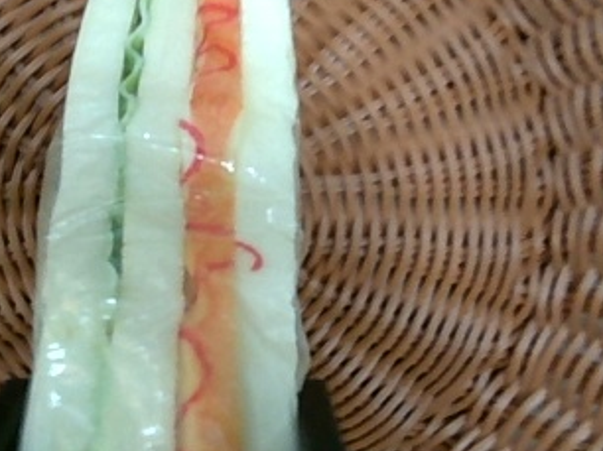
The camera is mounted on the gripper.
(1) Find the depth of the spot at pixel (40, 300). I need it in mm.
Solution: 143mm.
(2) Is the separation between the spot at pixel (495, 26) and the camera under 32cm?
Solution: Yes.
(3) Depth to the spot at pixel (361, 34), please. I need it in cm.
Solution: 21cm.
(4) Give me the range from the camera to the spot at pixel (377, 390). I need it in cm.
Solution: 24cm.
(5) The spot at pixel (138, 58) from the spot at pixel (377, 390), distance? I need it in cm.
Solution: 14cm.
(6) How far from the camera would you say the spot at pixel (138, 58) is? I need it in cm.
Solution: 16cm.
